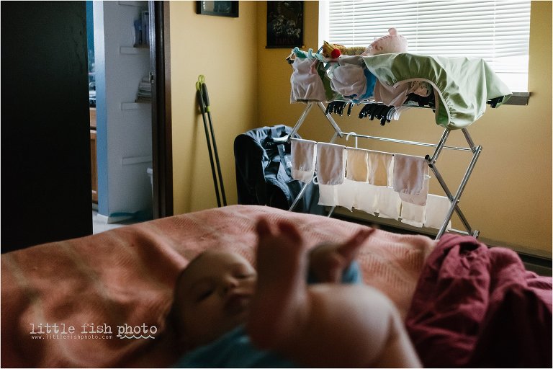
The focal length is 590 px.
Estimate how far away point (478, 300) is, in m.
0.94
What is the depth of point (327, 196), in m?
3.38
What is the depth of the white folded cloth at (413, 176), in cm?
272.9
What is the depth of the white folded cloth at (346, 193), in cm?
330.5
